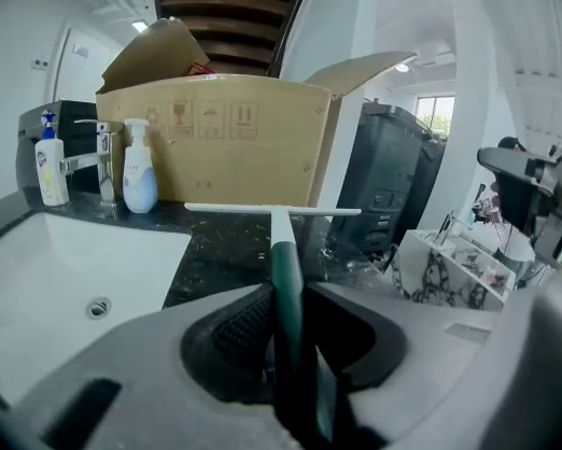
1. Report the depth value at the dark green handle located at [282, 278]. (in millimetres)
113 mm from the camera.
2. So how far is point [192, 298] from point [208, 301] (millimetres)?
Roughly 89 mm.
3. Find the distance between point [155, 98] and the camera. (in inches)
About 7.8 in.
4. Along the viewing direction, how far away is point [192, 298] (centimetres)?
14.9 cm from the camera.
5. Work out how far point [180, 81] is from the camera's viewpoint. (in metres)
Estimated at 0.192 m.
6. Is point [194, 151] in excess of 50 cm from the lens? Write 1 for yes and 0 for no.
0
